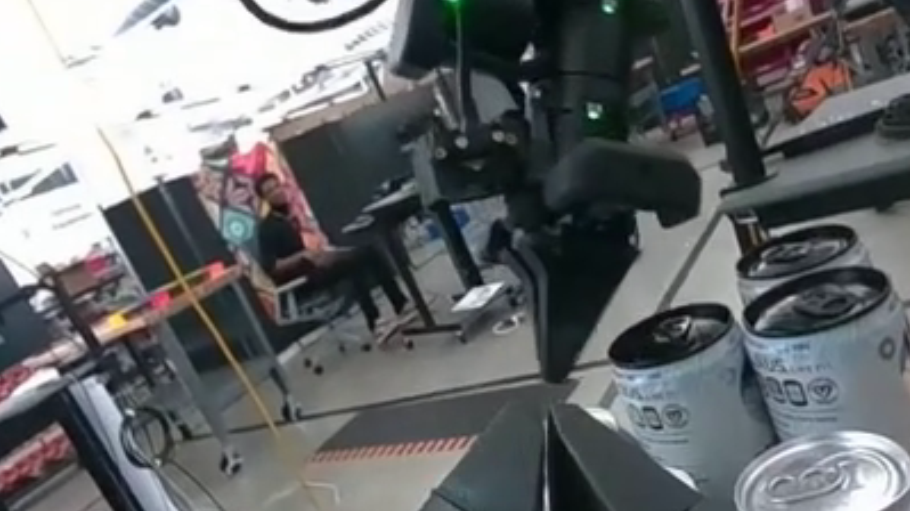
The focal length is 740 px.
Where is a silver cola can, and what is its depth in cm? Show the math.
Position in the image: (685, 377)
Edge pixels: (662, 312), (719, 490)
Apparent size = √((719 − 662)² + (490 − 312)²) = 187 px
True size ≈ 7.7 cm
Distance from the camera = focal length × true size / apparent size = 740 × 7.7 / 187 = 30.5 cm
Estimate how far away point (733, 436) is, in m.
0.29
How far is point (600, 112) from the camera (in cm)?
37.5
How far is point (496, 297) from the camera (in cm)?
444.8
